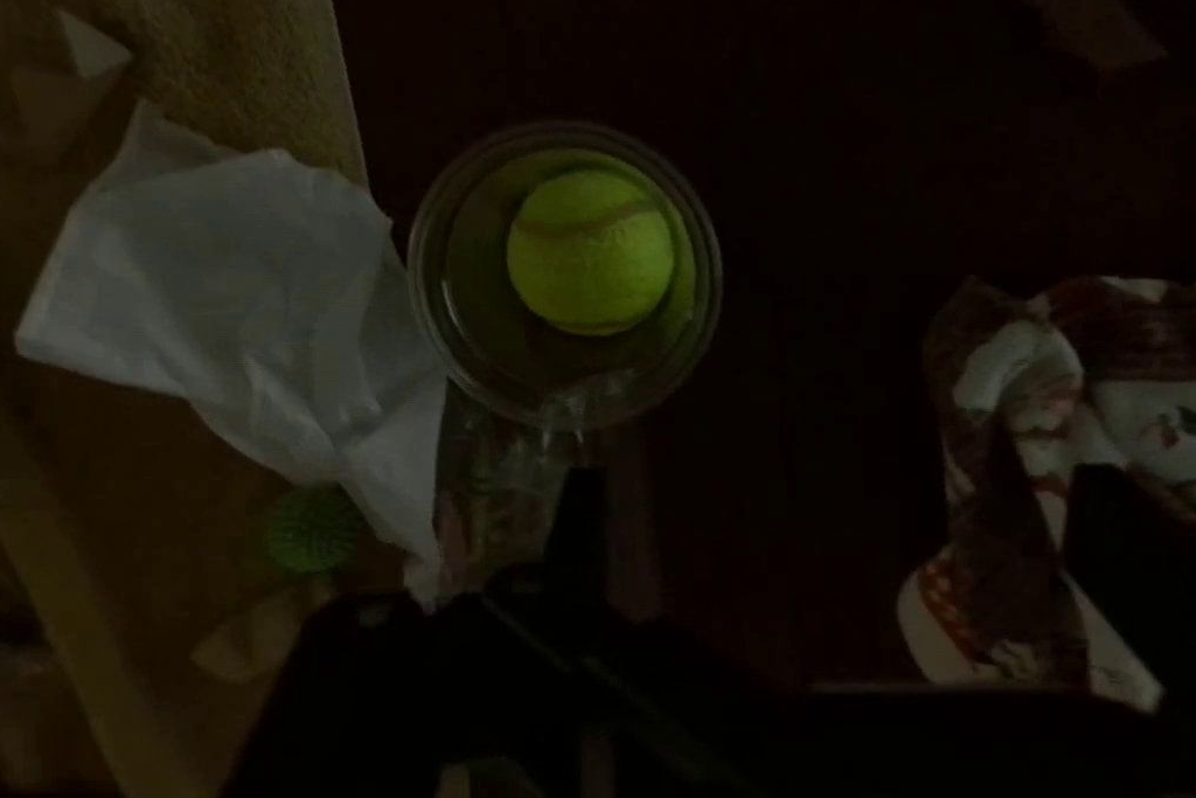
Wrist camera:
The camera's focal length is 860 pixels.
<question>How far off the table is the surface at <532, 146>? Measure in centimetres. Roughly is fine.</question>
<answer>Its height is 10 cm.</answer>
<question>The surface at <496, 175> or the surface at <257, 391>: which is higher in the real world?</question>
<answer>It's the surface at <496, 175>.</answer>
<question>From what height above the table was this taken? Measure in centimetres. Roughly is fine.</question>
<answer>The camera is at 37 cm.</answer>
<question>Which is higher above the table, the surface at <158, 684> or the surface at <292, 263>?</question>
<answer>It's the surface at <292, 263>.</answer>
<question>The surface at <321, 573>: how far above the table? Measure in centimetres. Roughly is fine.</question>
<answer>Its height is 2 cm.</answer>
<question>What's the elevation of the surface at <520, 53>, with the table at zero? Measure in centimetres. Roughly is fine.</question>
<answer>It's 0 cm up.</answer>
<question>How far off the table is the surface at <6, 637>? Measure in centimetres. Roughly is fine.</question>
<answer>Its height is 2 cm.</answer>
